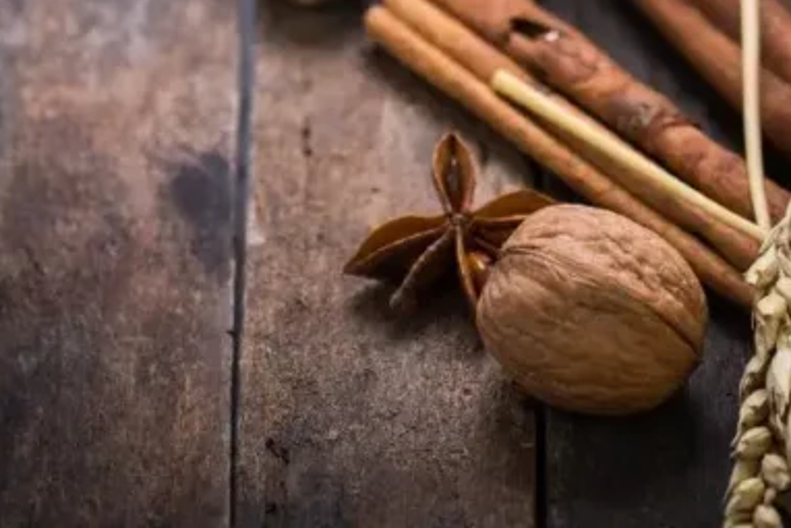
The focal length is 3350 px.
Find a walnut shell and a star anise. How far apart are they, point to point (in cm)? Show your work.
Walnut shell: at (593, 313), depth ≈ 51.2 cm
Star anise: at (444, 232), depth ≈ 53.6 cm
Gap in the image plane ≈ 2.7 cm
Depth gap = 53.6 − 51.2 = 2.4 cm
Straight-line distance = √(gap in the image plane² + depth gap²) = √(2.7² + 2.4²) = 3.6 cm
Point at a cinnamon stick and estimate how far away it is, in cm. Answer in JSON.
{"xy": [651, 220], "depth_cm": 54.0}
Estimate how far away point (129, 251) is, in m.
0.55
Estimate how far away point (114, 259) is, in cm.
54.5
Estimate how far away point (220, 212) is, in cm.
55.1
